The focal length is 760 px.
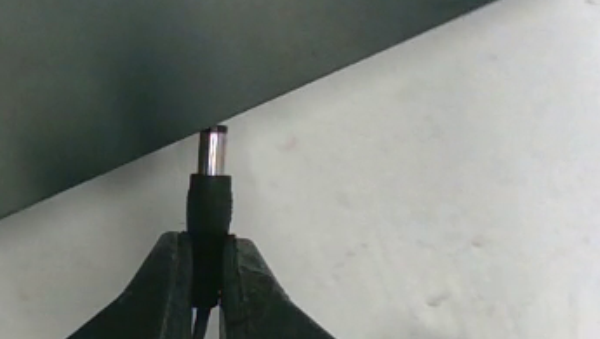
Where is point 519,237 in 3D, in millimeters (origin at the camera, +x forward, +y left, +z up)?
(180, -50, -16)

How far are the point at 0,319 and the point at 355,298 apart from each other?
7.9cm

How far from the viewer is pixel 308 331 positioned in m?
0.10

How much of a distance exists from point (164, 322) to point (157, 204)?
6.6cm

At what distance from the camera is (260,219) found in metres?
0.17

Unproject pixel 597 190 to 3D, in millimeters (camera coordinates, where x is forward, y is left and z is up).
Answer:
(182, -68, -5)

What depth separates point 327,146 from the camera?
0.544 ft

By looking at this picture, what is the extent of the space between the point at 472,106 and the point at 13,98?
98mm

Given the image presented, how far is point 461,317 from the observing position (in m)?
0.18

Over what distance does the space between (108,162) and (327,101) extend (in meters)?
0.05

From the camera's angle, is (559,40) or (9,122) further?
(559,40)

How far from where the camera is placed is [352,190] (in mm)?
169

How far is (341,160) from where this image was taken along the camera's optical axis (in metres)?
0.17

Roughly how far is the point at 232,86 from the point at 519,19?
7.2 cm

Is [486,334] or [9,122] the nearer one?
[9,122]

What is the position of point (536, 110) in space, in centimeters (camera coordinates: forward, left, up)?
(17.5, -5.2, 1.3)

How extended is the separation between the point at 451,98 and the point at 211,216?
2.51 inches

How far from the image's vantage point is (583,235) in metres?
0.18

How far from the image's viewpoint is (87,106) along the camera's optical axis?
0.13 metres

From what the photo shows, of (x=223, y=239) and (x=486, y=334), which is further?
(x=486, y=334)

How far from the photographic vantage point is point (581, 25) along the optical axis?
0.566 feet
